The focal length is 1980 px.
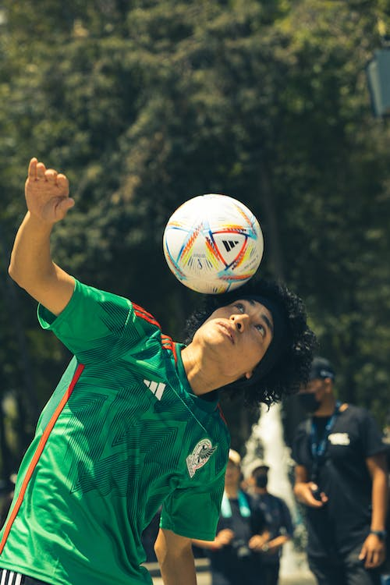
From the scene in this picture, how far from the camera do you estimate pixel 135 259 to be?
50.3 m

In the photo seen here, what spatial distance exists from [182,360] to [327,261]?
1823 inches

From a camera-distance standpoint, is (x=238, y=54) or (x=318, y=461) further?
(x=238, y=54)

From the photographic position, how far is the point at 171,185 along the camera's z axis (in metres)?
46.6

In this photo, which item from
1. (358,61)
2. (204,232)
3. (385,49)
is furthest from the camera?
(358,61)

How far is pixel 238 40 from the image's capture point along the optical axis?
145 ft

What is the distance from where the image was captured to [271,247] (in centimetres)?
4769

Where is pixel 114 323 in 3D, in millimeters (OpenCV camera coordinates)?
(-277, 106, 6801)

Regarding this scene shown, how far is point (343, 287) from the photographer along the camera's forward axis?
54812 millimetres

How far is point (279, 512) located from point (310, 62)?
26.6 m

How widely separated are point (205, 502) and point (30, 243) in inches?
70.9

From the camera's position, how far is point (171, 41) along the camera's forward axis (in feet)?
157

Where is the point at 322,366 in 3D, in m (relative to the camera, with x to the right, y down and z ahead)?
(0.92, 0.54, 14.24)

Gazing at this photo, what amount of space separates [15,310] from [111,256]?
4.48 meters

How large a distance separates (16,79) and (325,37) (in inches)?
456

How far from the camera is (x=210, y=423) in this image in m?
7.31

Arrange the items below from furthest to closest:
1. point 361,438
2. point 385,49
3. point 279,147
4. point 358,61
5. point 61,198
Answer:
1. point 279,147
2. point 358,61
3. point 385,49
4. point 361,438
5. point 61,198

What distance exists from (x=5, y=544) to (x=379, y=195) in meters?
45.1

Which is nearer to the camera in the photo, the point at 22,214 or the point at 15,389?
the point at 22,214

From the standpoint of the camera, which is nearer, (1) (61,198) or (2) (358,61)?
(1) (61,198)

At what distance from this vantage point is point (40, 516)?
6469 millimetres

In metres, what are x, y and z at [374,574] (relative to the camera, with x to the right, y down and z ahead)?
(1.18, 1.85, 13.02)

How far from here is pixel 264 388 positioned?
841 centimetres
